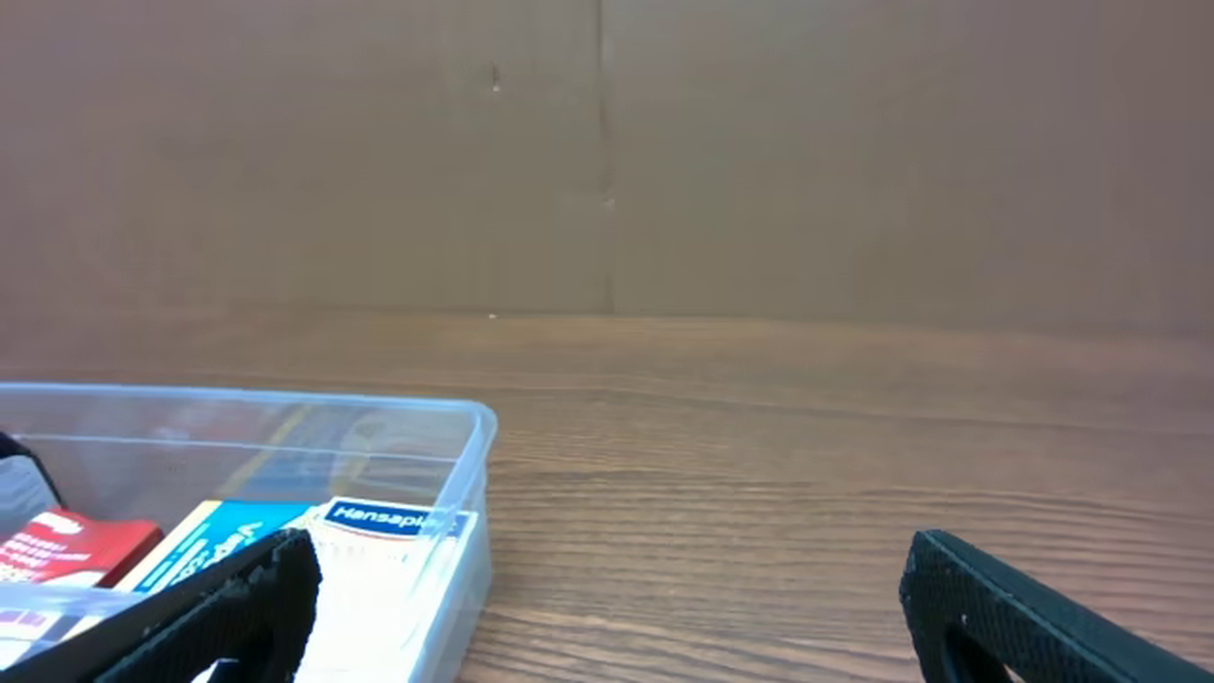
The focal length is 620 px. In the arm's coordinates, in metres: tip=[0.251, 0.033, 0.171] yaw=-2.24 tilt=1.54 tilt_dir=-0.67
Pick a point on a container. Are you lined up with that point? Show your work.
Container: at (148, 448)
Spot straight below the gripper: below the picture
Gap right in the picture ≈ -0.267 m
Gap up in the picture ≈ 0.216 m
Picture right, in the arm's axes = (cos(yaw), sin(yaw)) = (cos(-2.24), sin(-2.24)) = (-0.620, -0.784)
Picture up, in the arm's axes = (-sin(yaw), cos(yaw)) = (0.784, -0.620)
Move = gap right × picture right + gap up × picture up = -0.267 × (-0.620, -0.784) + 0.216 × (0.784, -0.620) = (0.335, 0.075) m
Goal = tip + move = (0.251, 0.033) + (0.335, 0.075) = (0.586, 0.108) m
Distance to move = √(0.335² + 0.075²) = 0.343 m
Lined up (within 0.02 m)? 0.343 ≥ 0.02, so no
